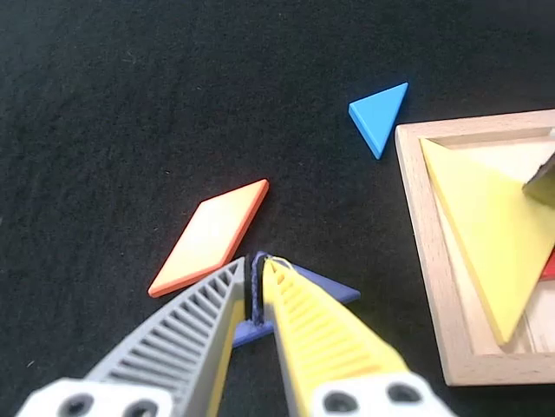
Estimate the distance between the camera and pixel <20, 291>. 198 millimetres
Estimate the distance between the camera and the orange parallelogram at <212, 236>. 186 millimetres
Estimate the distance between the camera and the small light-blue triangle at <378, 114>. 203 millimetres
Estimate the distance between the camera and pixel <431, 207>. 176 millimetres
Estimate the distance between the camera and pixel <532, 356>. 148 millimetres
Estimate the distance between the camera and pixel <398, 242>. 177 millimetres
